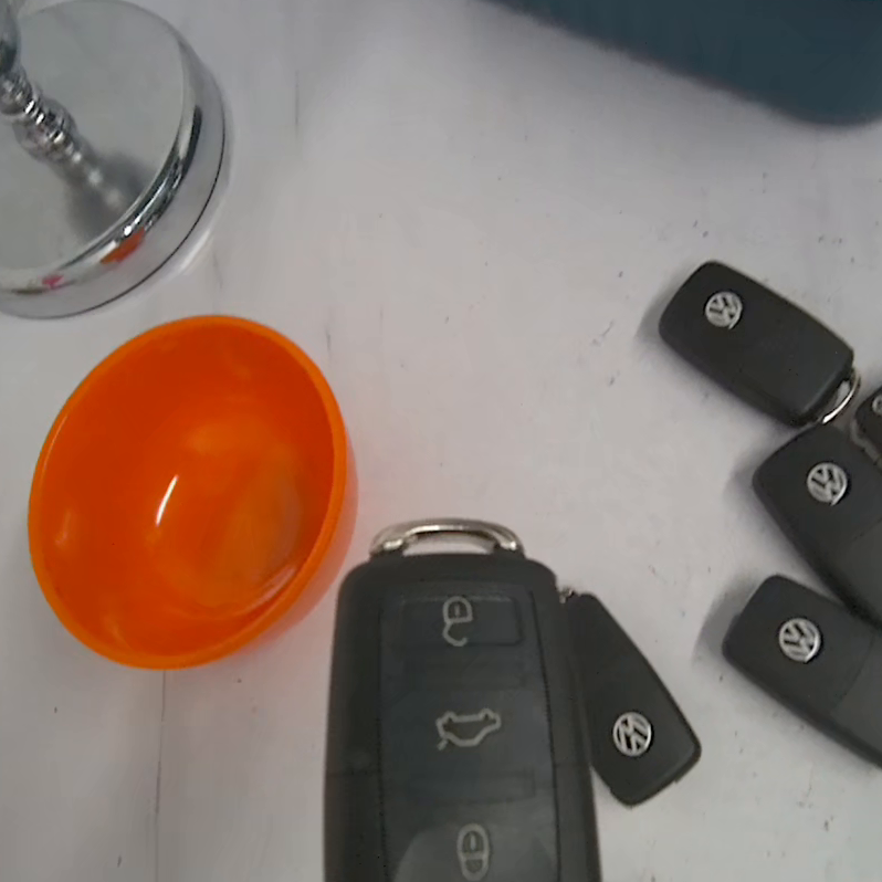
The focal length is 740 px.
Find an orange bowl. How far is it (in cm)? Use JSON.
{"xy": [187, 492], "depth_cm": 28.1}
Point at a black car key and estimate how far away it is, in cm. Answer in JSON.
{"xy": [836, 671], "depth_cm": 22.3}
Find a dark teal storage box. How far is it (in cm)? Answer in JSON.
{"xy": [820, 40], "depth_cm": 25.0}
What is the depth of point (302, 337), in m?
0.305
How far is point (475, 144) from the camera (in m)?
0.310
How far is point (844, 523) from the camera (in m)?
0.232
